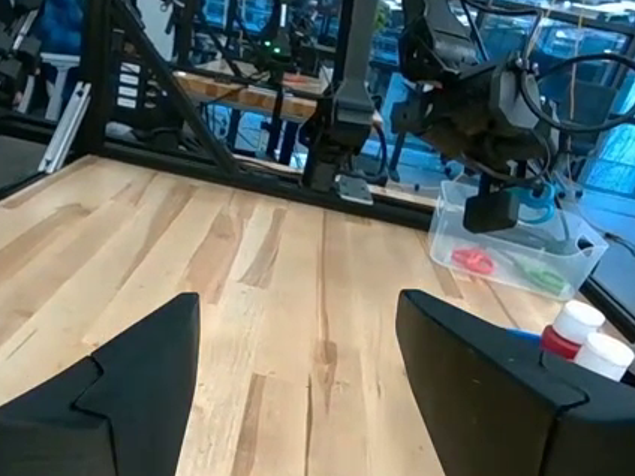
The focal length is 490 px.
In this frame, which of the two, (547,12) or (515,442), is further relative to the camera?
(547,12)

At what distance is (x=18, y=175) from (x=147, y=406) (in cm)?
63.4

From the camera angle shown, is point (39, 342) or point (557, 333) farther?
point (557, 333)

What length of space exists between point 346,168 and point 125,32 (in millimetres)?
391

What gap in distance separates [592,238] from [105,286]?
60.3 cm

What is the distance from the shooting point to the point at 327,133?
0.701m

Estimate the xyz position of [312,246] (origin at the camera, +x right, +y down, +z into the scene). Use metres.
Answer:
(-0.008, 0.010, 0.612)

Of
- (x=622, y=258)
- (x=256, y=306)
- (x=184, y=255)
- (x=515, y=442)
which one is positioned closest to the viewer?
(x=515, y=442)

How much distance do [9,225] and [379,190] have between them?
0.547m

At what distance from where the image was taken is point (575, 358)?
1.111 feet

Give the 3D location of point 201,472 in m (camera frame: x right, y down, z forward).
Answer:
(-0.068, 0.136, 0.279)

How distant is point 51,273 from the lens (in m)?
0.416

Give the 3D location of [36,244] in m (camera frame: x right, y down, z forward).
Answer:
(-0.274, 0.007, 0.450)

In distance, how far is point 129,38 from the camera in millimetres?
661

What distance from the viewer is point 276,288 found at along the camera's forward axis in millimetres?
496

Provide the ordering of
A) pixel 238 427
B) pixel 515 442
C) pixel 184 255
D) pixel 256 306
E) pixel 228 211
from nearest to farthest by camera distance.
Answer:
pixel 515 442
pixel 238 427
pixel 256 306
pixel 184 255
pixel 228 211

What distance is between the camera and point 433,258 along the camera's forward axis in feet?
2.164

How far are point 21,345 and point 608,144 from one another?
467.9 cm

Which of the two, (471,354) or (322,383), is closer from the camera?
(471,354)

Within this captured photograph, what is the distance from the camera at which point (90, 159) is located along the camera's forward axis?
700mm

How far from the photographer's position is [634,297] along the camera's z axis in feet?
10.328

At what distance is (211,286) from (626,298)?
3.269 m

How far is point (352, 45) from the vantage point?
0.675 meters
